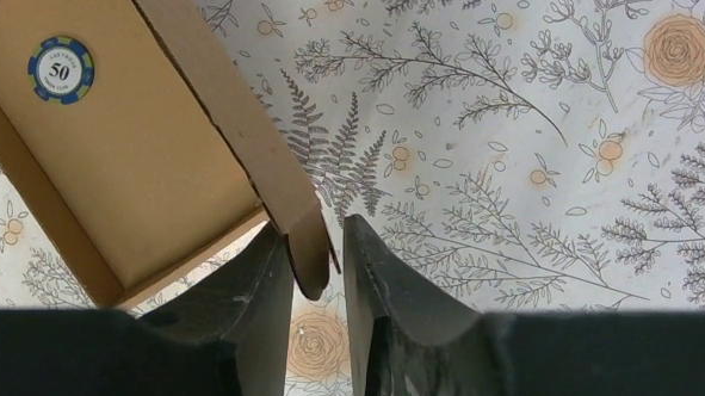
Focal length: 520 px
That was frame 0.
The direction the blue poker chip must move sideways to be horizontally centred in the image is right.
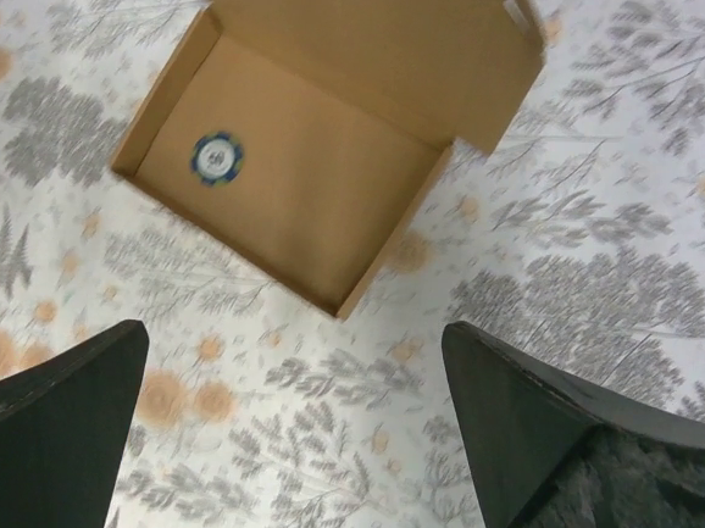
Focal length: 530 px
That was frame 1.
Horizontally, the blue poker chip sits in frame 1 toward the left.
